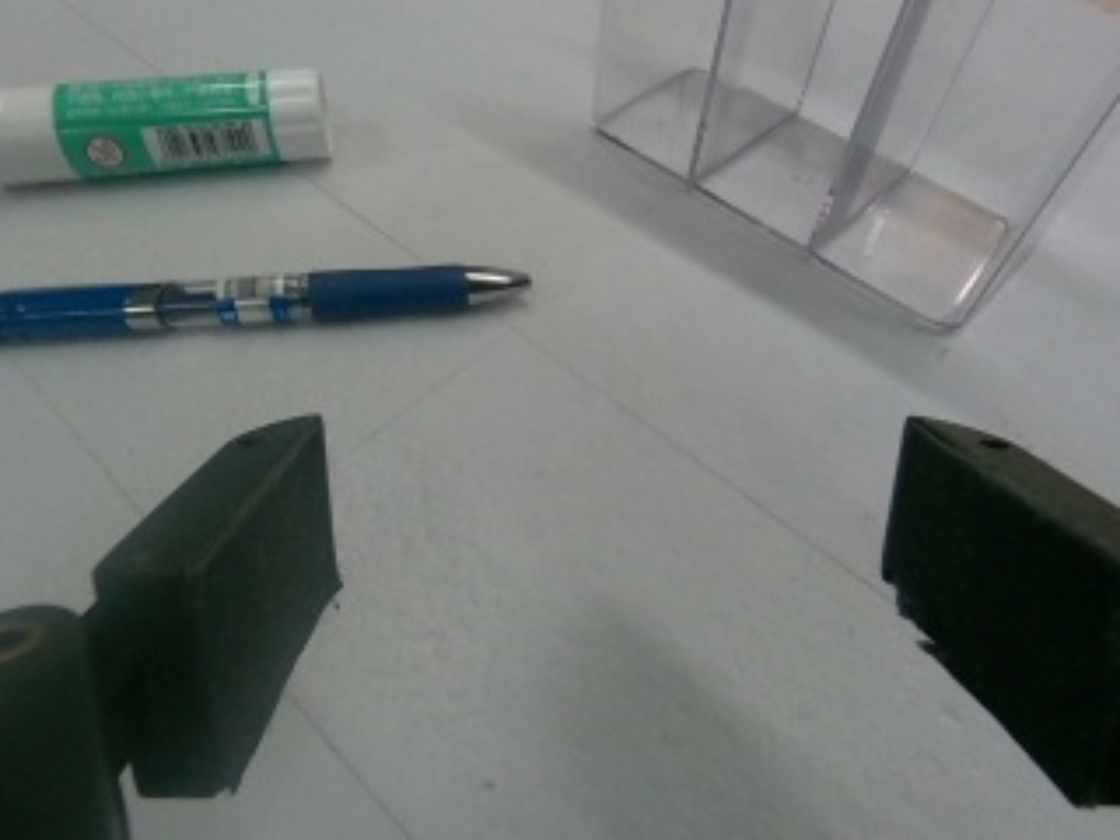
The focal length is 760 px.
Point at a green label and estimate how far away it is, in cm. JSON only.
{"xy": [138, 131], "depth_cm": 21.5}
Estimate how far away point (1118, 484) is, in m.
0.174
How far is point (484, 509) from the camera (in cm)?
16.5
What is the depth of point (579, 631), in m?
0.149
